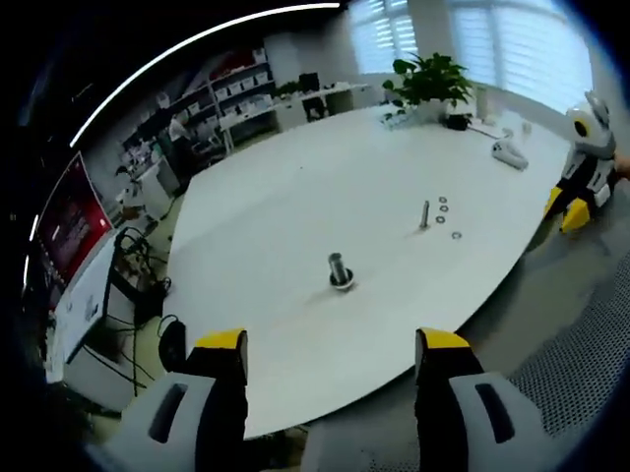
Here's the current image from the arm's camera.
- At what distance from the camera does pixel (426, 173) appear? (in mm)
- ~496 mm
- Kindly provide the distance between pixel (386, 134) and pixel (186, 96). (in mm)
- ~5971 mm
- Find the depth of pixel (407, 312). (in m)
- ~0.267 m
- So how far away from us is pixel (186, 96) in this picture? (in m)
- ~3.599 m
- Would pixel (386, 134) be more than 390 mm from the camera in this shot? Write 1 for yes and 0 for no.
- 1
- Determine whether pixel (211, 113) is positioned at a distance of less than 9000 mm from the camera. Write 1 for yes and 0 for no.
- 1
